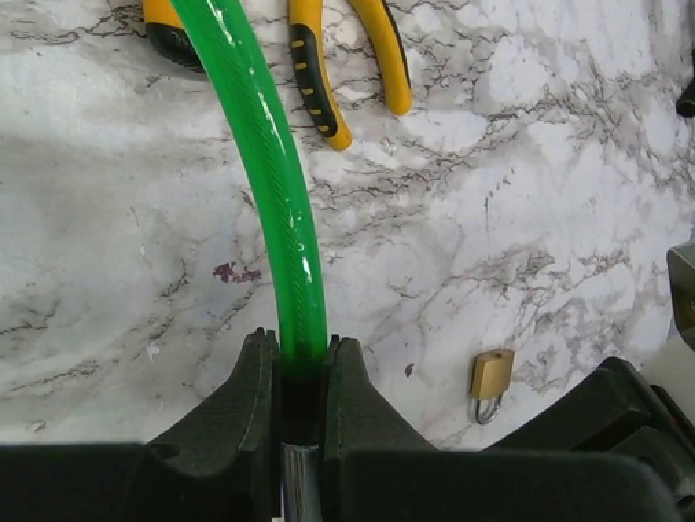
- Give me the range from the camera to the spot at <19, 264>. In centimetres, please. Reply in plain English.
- In camera coordinates, the spot at <19, 264> has a depth of 19.1 centimetres.
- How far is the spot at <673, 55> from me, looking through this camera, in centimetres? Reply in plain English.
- From where the picture was taken, the spot at <673, 55> is about 50.2 centimetres away.
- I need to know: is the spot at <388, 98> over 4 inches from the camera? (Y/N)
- Y.
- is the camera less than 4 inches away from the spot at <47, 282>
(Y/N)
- N.
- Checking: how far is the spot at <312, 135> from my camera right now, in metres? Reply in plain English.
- The spot at <312, 135> sits 0.262 metres from the camera.
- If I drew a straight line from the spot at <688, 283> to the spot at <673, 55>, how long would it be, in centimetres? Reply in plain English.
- Going straight from the spot at <688, 283> to the spot at <673, 55> covers 43.1 centimetres.
